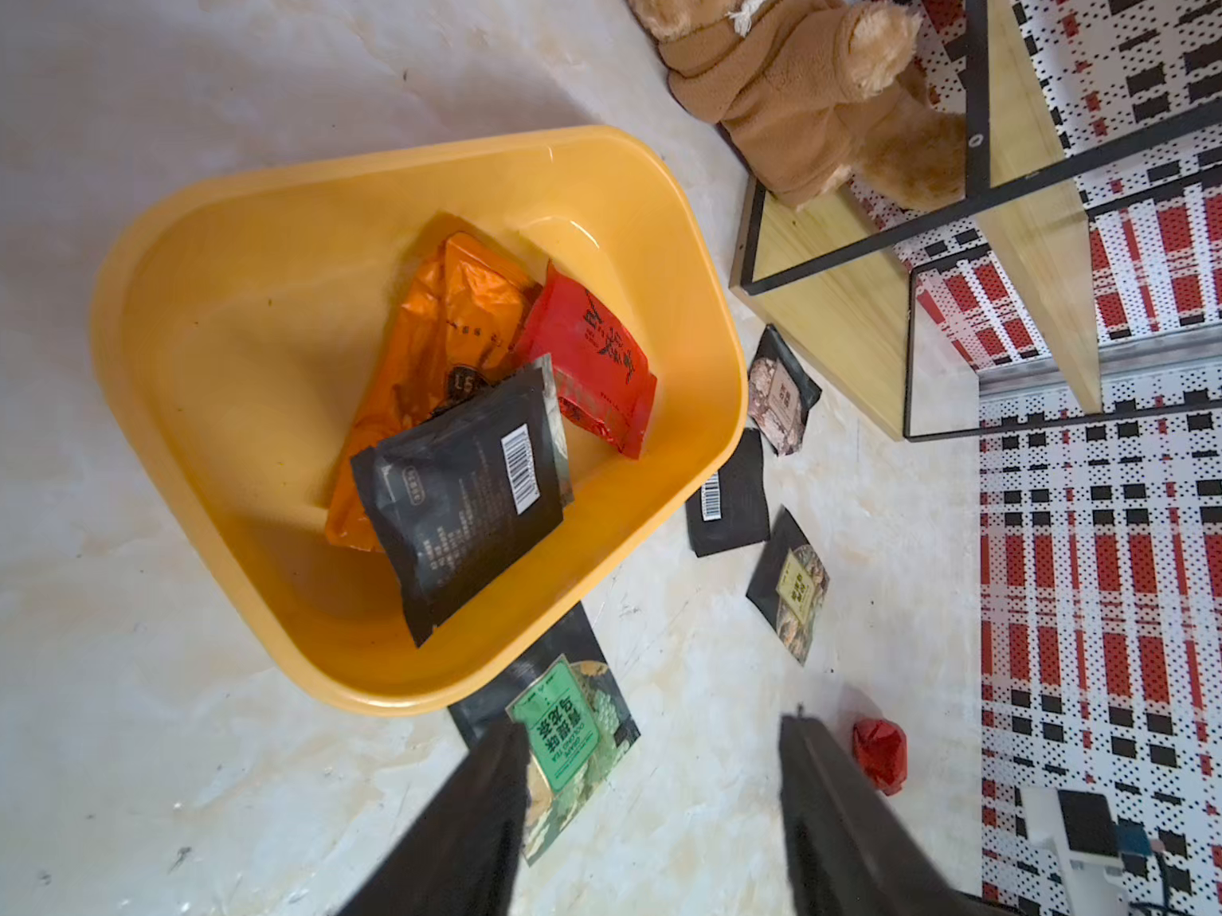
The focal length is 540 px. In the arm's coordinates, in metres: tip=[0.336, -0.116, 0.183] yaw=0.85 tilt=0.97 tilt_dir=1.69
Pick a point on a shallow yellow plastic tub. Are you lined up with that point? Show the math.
Shallow yellow plastic tub: pixel (253, 281)
Going straight down, the gripper lands at: (388, 652)
Offset right in the image ≈ -0.049 m
Offset up in the image ≈ 0.124 m
Image right, in the arm's axes = (cos(yaw), sin(yaw)) = (cos(0.85), sin(0.85)) = (0.660, 0.751)
Image up, in the arm's axes = (-sin(yaw), cos(yaw)) = (-0.751, 0.660)
Move = offset right × image right + offset up × image up = -0.049 × (0.660, 0.751) + 0.124 × (-0.751, 0.660) = (-0.125, 0.045) m
Goal = tip + move = (0.336, -0.116) + (-0.125, 0.045) = (0.211, -0.071) m
Length of the move = √((-0.125)² + 0.045²) = 0.133 m
Lined up (within 0.02 m)? 0.133 ≥ 0.02, so no
